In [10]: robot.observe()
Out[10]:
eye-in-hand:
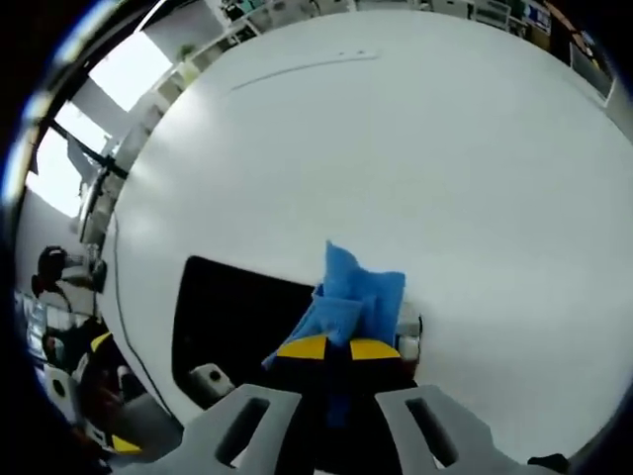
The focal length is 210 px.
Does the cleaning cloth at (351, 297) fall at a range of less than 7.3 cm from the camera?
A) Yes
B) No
B
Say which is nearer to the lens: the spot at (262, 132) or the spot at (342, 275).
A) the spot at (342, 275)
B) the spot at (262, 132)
A
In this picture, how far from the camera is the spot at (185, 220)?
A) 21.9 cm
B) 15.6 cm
A
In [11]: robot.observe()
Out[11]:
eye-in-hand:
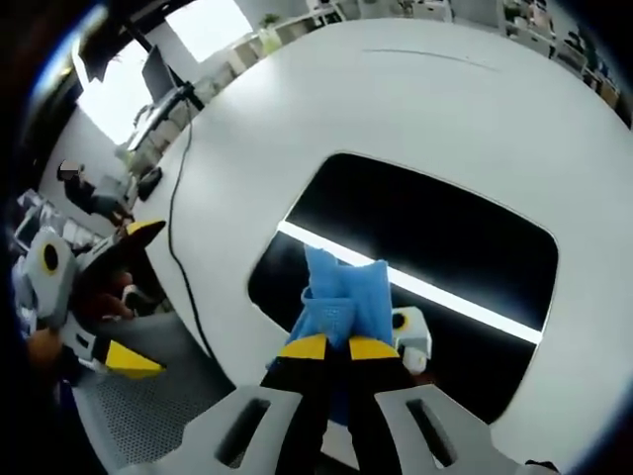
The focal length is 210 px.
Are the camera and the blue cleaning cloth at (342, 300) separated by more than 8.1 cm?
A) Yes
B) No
A
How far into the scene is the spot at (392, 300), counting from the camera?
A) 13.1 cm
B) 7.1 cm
A
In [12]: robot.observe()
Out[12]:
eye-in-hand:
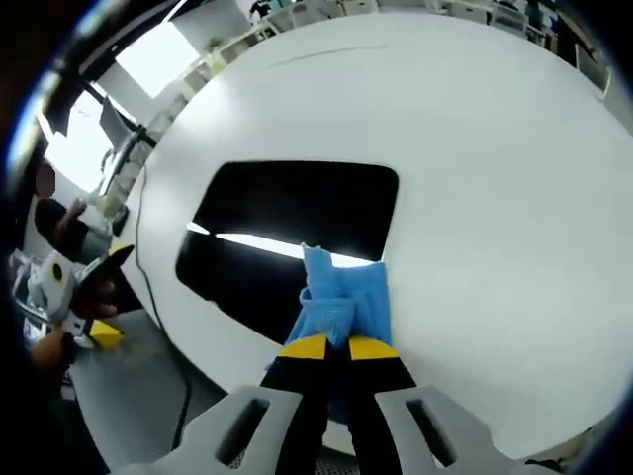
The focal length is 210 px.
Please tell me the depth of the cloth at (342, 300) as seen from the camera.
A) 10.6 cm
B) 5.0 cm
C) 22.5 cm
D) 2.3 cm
A
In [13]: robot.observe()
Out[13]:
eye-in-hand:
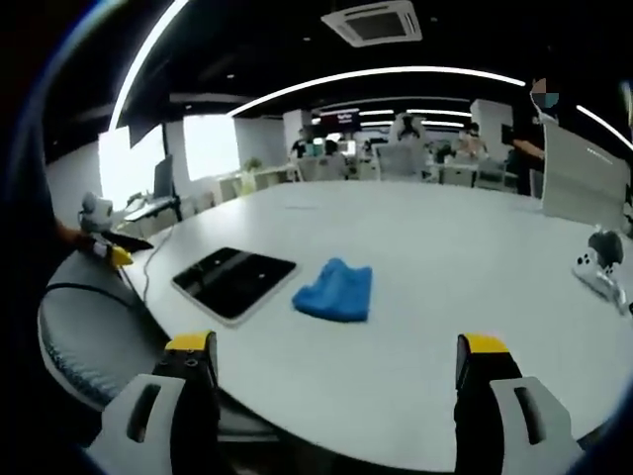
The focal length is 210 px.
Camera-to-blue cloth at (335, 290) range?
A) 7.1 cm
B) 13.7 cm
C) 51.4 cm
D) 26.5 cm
D
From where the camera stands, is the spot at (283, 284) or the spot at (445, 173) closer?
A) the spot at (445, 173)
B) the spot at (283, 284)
B
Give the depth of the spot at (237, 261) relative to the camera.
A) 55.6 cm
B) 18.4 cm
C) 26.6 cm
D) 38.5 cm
D
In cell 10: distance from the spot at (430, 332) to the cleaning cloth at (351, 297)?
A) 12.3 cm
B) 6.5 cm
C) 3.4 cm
B
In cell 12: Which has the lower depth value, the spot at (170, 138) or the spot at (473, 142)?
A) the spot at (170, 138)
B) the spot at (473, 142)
B
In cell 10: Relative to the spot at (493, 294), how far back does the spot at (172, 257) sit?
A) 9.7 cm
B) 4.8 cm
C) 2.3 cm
A
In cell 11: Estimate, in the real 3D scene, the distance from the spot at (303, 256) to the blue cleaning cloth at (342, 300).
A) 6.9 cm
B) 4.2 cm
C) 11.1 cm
A
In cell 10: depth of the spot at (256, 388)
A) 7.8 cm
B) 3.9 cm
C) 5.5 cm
C
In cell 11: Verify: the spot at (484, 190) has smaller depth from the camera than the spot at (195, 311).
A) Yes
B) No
A
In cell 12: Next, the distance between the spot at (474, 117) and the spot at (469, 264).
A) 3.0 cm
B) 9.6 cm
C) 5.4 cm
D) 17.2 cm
D
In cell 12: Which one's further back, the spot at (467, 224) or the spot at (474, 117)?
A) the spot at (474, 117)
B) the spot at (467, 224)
A
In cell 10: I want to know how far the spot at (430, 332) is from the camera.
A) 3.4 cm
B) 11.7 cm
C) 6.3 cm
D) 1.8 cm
B
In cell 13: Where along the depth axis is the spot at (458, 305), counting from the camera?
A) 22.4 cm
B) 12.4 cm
A
